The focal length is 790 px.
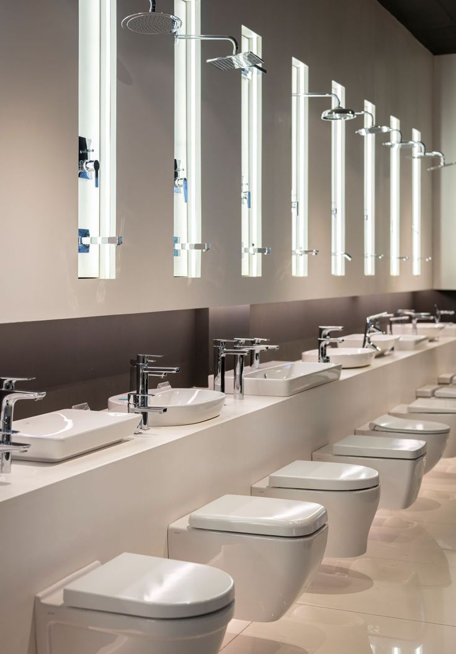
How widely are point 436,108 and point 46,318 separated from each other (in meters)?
5.19

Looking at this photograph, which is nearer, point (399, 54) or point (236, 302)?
point (236, 302)

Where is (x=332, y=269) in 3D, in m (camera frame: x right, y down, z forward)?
(0.62, -0.34, 4.72)

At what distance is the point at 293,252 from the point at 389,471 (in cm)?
138

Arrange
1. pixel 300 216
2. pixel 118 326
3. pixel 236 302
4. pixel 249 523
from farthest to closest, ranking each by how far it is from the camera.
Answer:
pixel 300 216 > pixel 236 302 > pixel 118 326 > pixel 249 523

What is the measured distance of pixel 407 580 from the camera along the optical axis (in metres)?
3.03

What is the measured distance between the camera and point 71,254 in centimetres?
245

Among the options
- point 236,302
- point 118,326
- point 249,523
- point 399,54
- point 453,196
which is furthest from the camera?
point 453,196

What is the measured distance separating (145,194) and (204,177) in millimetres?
458

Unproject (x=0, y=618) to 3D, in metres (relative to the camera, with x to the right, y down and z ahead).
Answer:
(-0.51, 0.65, 1.77)

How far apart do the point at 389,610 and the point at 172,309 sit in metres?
1.34

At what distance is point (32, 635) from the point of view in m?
1.88

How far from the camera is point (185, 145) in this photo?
3.13 m

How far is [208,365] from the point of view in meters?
3.47

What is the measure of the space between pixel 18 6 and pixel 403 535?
8.72 ft

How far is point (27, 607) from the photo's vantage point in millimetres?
1854

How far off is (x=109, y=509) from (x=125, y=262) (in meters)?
0.93

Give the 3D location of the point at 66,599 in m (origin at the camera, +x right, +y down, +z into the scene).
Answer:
(-0.37, 0.63, 1.84)

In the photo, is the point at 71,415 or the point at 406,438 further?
the point at 406,438

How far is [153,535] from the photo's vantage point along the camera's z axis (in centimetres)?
232

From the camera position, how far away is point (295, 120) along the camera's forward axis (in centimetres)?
415

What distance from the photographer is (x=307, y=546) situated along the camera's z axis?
225cm
